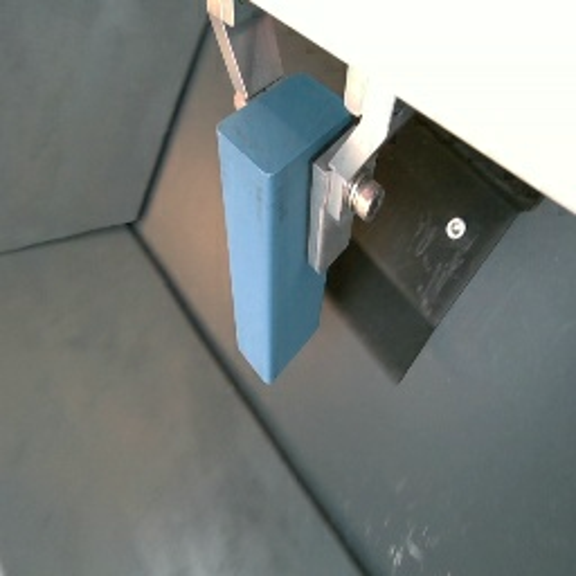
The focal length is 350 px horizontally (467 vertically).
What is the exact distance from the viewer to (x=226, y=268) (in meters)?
0.321

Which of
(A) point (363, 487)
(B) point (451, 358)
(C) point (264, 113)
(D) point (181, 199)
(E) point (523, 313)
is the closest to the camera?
(C) point (264, 113)

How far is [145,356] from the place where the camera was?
32.6 cm

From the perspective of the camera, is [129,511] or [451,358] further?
[129,511]

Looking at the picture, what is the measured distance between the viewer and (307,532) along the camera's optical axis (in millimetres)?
280

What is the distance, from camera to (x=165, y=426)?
30.5 centimetres

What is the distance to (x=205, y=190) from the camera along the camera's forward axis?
323 mm

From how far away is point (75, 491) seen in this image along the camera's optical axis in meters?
0.286

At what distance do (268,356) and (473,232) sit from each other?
0.141 m

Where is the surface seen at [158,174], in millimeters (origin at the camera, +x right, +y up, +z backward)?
(-123, 86, -351)

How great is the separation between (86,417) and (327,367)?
21.3 centimetres

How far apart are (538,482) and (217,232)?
27.5 centimetres

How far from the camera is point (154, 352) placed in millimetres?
328

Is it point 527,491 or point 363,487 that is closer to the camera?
point 527,491

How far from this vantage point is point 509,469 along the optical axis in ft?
0.731

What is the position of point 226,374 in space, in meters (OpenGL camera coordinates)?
(-0.051, -0.060, -0.325)

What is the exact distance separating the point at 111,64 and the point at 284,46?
6.04 inches

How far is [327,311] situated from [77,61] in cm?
26.5

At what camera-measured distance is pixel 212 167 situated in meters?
0.317

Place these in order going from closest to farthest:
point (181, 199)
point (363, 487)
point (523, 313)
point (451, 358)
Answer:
point (523, 313), point (451, 358), point (363, 487), point (181, 199)

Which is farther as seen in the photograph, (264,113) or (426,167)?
(426,167)

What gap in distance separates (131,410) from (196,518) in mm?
91

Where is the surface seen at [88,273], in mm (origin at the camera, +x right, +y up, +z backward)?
(-196, 11, -354)
